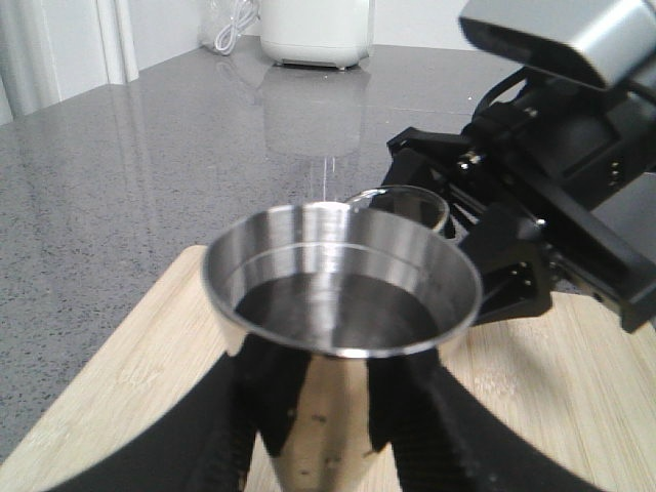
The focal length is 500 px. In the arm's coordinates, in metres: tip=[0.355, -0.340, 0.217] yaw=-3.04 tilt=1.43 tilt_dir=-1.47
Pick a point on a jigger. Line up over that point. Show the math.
Jigger: pixel (344, 308)
Where the gripper would land: (326, 369)
Gap right in the image: about 0.004 m
Gap up in the image: about -0.002 m
Image right, in the arm's axes = (cos(yaw), sin(yaw)) = (cos(-3.04), sin(-3.04)) = (-0.995, -0.101)
Image up, in the arm's axes = (-sin(yaw), cos(yaw)) = (0.101, -0.995)
Move = gap right * image right + gap up * image up = 0.004 * (-0.995, -0.101) + (-0.002) * (0.101, -0.995) = (-0.004, 0.002) m
Target = tip + move = (0.355, -0.340) + (-0.004, 0.002) = (0.351, -0.338) m
Length of the move = sqrt((-0.004)^2 + 0.002^2) = 0.004 m
Lined up before the move (within 0.02 m)? 0.004 < 0.02, so yes
